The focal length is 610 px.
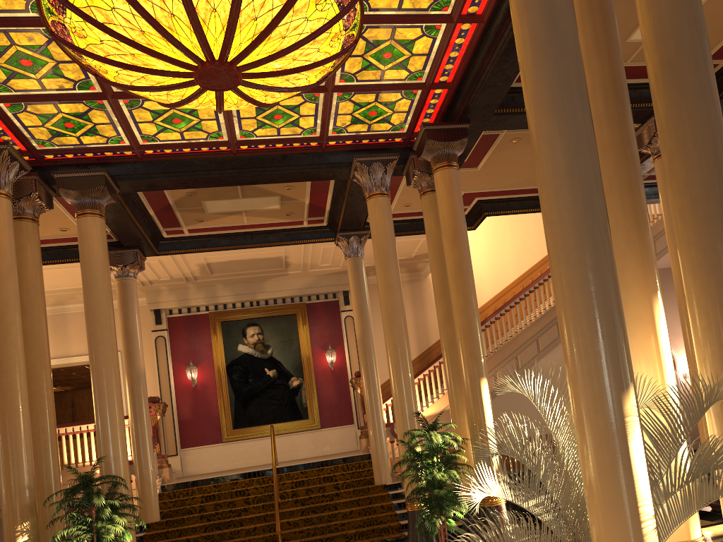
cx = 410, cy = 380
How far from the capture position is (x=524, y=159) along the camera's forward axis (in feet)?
34.5

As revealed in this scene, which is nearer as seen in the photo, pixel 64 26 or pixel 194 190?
pixel 64 26

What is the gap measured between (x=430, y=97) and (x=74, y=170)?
473 cm

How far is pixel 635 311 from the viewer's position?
4.23 metres

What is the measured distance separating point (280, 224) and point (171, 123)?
4216 mm

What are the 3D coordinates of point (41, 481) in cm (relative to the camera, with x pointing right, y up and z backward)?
(-461, -127, -771)

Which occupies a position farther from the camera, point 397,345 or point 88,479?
point 397,345

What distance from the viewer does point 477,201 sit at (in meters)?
12.2

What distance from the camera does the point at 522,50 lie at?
3458 millimetres

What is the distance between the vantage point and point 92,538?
23.3 feet

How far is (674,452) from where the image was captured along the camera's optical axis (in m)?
3.54

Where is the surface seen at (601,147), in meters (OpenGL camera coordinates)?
(1.34, 1.65, -4.35)

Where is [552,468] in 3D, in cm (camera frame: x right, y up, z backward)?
(87, -53, -373)

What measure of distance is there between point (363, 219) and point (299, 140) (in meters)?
2.91

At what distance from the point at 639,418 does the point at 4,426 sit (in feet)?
22.6

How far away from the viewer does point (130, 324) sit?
11125 mm

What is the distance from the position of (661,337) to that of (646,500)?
1.47 meters

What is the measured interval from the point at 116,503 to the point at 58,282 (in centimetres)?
900

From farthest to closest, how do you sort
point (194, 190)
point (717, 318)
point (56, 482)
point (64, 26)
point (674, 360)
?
1. point (674, 360)
2. point (194, 190)
3. point (56, 482)
4. point (64, 26)
5. point (717, 318)

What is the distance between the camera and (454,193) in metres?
8.27

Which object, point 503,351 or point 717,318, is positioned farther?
point 503,351

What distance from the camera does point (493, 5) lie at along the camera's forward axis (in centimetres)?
635

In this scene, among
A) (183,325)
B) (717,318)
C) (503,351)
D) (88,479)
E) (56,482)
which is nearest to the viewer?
(717,318)
